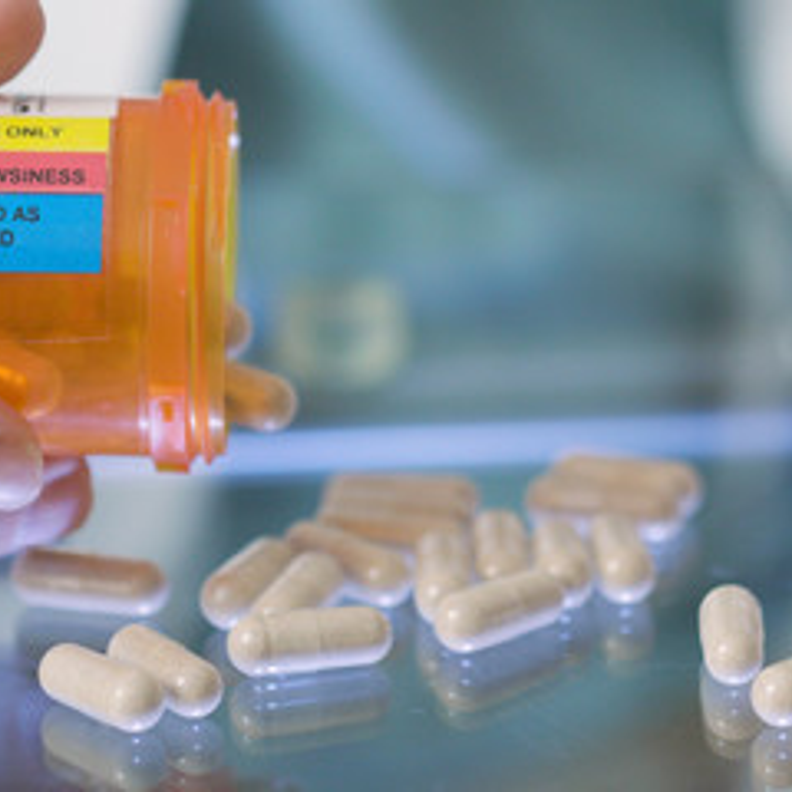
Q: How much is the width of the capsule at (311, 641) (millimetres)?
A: 7 mm
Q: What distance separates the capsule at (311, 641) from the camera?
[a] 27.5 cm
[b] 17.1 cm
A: a
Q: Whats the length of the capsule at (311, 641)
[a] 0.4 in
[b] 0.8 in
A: b
